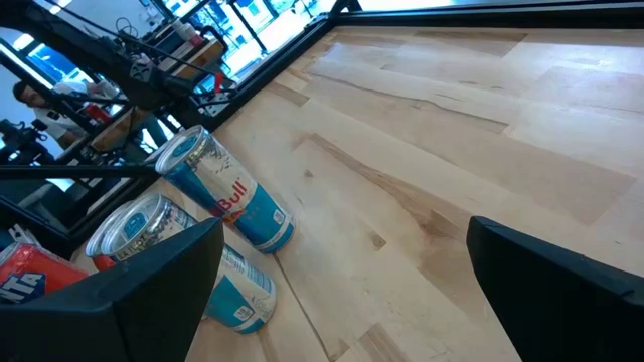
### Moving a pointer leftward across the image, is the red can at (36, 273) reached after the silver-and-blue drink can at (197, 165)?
yes

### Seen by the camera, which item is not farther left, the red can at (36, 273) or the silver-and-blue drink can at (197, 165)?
the silver-and-blue drink can

